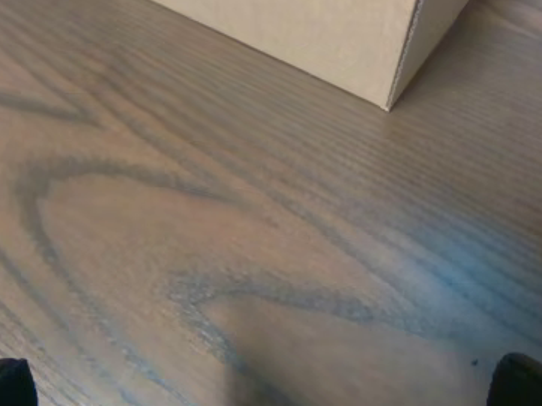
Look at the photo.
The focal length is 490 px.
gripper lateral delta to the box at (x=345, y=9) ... 37 mm to the right
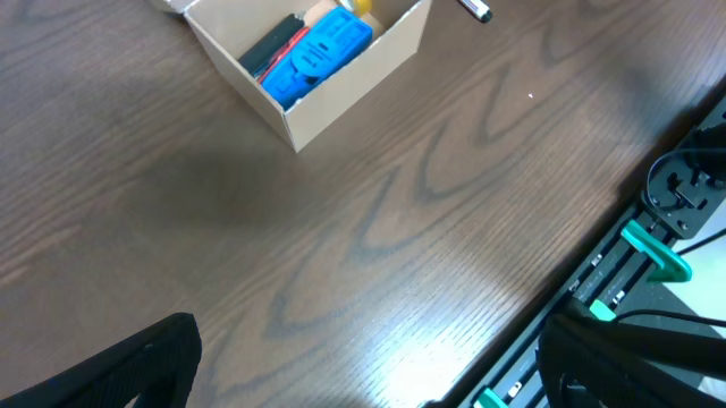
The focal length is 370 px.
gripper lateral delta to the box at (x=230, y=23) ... 139 mm to the left
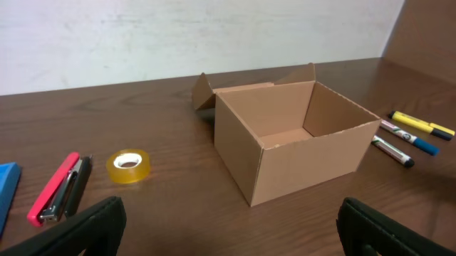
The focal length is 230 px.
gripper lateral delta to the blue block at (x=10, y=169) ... 277 mm to the left
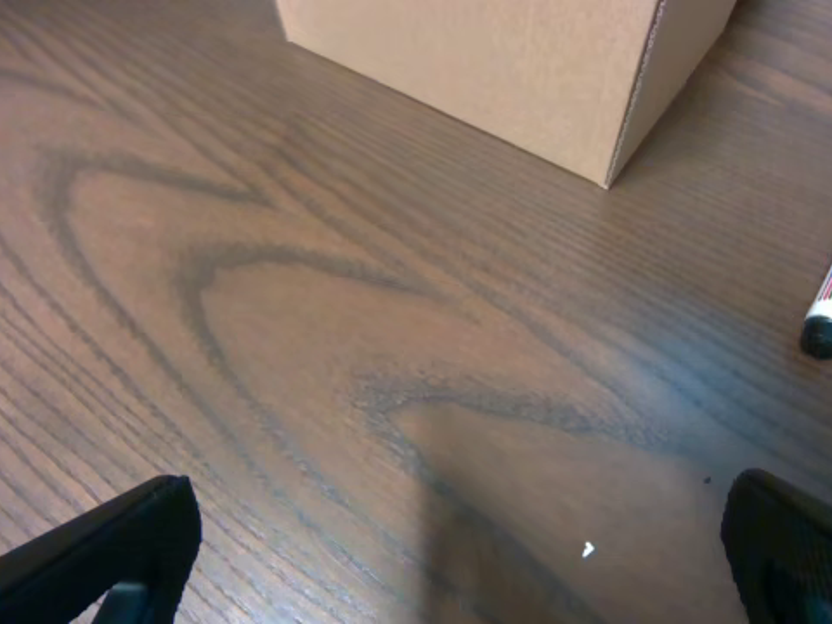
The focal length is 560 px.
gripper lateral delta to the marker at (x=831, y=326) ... 129 mm to the right
